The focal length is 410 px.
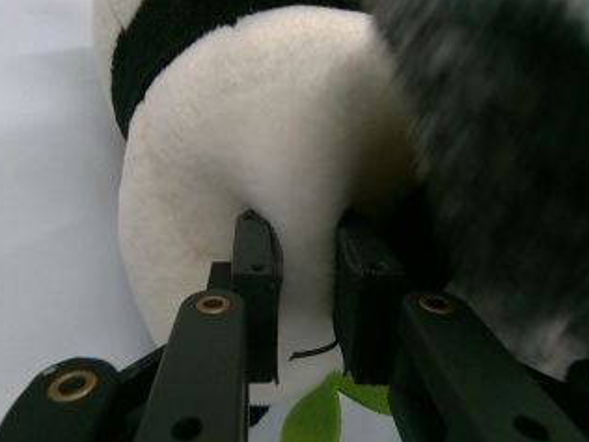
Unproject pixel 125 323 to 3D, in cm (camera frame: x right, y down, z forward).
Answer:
(-7.1, 4.3, 16.6)

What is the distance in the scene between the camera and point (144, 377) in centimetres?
6.6

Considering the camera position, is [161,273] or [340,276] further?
[161,273]

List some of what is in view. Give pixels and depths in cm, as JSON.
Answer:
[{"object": "panda plush", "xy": [261, 155], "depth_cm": 8.9}]

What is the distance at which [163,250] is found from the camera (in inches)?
4.53

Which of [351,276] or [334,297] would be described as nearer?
[351,276]

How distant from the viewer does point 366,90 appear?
86 millimetres

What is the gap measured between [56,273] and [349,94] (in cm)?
14.2

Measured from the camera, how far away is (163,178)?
0.106 m

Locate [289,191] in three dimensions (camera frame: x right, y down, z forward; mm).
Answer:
(-1, -7, 91)

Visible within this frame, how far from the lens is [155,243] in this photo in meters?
0.115

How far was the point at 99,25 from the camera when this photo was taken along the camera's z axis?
0.157m

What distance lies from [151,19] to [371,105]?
0.296ft

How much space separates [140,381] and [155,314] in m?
0.062

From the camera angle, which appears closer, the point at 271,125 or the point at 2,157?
the point at 271,125

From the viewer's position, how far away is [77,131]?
0.672 ft

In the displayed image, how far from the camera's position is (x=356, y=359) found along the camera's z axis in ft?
0.267

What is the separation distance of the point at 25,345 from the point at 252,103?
4.99 inches
